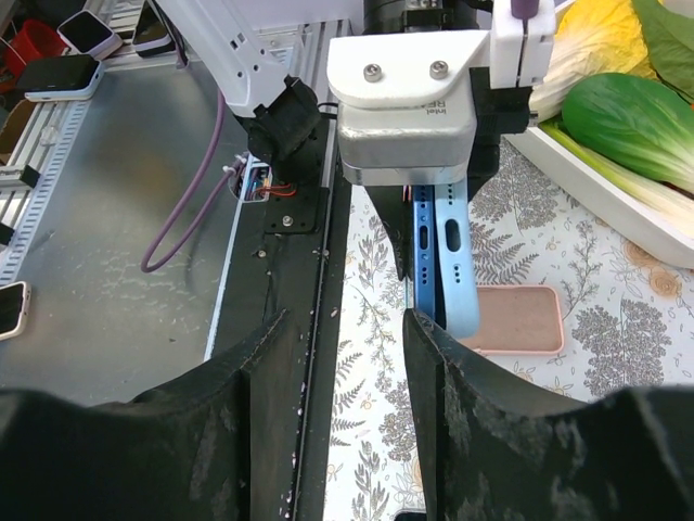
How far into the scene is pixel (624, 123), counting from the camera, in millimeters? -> 441 mm
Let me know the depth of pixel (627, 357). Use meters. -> 0.422 m
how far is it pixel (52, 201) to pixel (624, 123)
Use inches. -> 31.4 in
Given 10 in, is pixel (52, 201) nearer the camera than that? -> no
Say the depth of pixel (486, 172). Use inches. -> 7.2 in
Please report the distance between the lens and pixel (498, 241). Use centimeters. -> 49.8 cm
